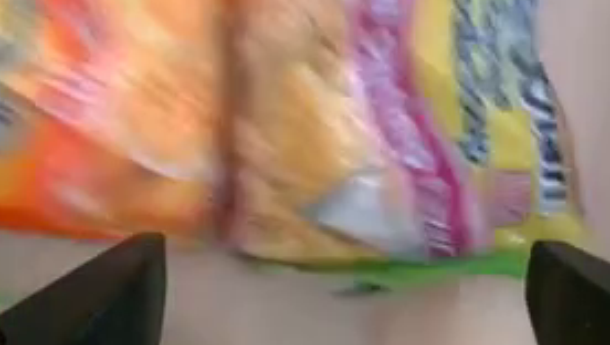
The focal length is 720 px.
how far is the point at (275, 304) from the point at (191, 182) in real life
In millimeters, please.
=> 56 millimeters
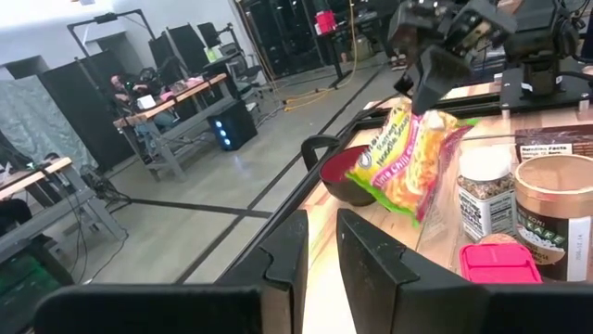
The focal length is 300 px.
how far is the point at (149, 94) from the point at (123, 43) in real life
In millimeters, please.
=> 2198 millimeters
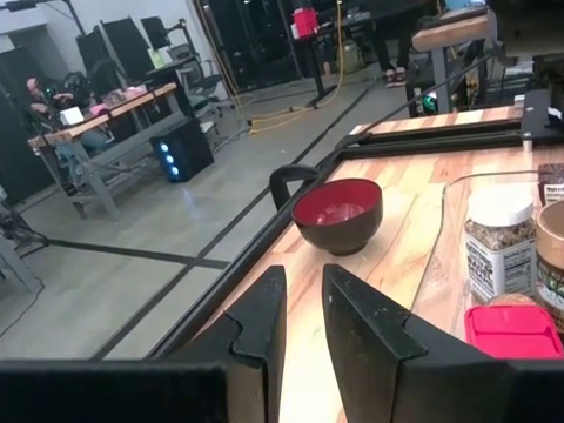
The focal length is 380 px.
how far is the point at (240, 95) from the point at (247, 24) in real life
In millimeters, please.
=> 1001 millimeters
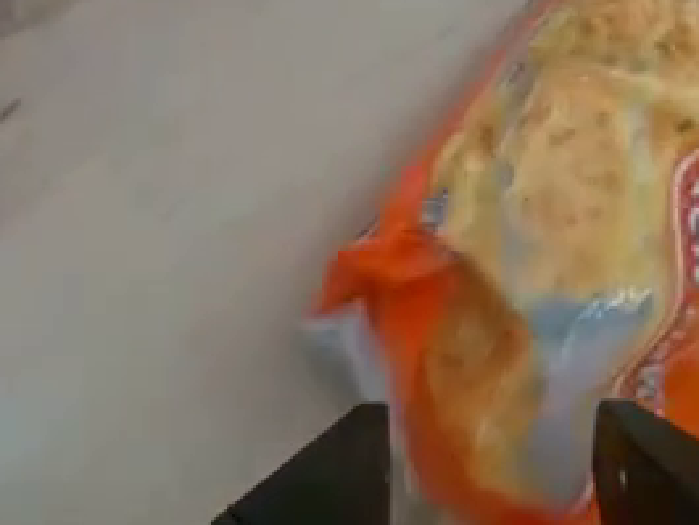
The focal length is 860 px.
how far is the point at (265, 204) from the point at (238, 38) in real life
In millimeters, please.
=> 29 millimeters
